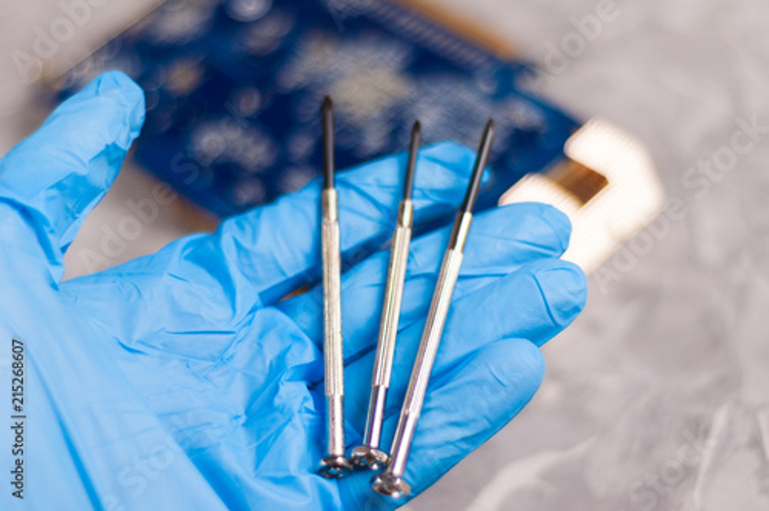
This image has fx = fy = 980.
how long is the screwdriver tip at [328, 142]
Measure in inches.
1.0

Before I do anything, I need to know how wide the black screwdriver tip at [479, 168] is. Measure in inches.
0.1

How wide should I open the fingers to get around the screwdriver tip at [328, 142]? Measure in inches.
0.1

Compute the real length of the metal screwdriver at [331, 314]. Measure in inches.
3.6

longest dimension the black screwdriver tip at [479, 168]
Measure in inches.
1.0

